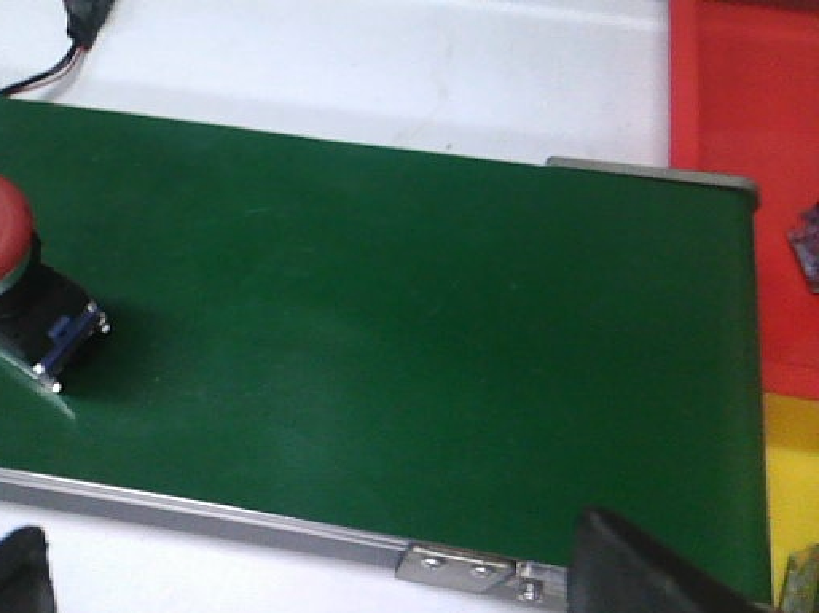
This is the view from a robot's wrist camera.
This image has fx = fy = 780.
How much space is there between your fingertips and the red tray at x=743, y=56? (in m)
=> 0.391 m
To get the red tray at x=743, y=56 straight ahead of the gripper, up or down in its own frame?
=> up
